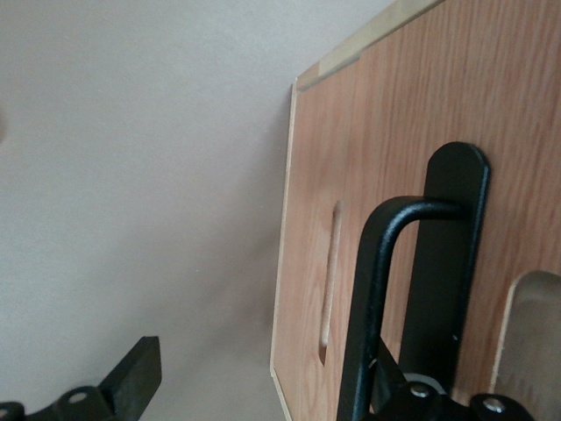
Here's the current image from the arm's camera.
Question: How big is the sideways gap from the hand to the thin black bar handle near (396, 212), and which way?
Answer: Roughly 49 mm right for the thin black bar handle near (396, 212).

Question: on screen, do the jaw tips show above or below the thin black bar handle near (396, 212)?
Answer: In the 2D image, the jaw tips are below the thin black bar handle near (396, 212).

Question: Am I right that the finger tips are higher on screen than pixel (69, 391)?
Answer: Yes.

